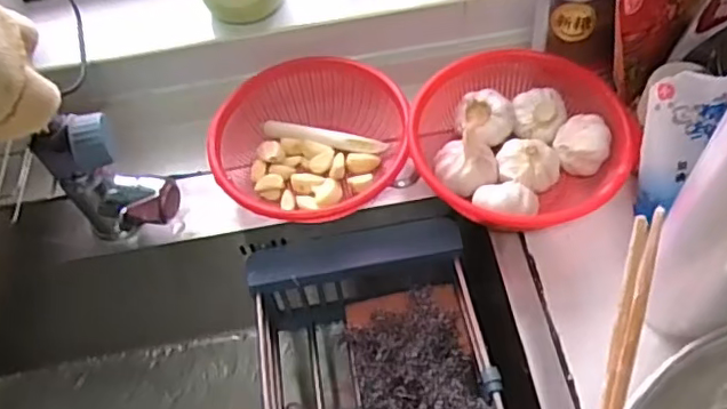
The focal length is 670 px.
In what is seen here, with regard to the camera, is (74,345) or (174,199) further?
(74,345)

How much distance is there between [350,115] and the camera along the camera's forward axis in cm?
62.1

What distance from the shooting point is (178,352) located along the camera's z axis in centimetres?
71.0

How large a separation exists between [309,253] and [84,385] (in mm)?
301

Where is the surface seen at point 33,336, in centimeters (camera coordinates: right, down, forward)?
(-35.2, 14.1, 71.1)

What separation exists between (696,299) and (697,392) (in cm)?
6.3

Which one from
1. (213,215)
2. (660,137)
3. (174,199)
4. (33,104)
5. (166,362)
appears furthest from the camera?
(166,362)

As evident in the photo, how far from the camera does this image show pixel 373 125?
2.016 ft

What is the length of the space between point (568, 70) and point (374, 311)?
0.267 m

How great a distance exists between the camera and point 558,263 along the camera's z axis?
53.8 cm

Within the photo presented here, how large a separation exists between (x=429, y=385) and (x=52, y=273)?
44.5 cm

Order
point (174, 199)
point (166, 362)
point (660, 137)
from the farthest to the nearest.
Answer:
point (166, 362), point (174, 199), point (660, 137)

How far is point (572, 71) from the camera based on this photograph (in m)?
0.569

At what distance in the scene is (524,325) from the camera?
0.513 metres

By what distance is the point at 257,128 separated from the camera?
0.612 meters

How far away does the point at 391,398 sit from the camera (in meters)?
0.539

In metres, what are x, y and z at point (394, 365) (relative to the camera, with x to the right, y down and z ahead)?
(0.026, 0.132, 0.550)

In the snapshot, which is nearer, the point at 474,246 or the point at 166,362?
the point at 474,246

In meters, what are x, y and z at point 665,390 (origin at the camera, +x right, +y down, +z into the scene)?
(0.185, 0.114, 0.408)

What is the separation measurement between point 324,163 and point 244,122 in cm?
8.4

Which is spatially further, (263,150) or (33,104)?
(263,150)

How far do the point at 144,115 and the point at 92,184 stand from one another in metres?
0.148

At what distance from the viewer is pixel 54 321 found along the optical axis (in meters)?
0.718
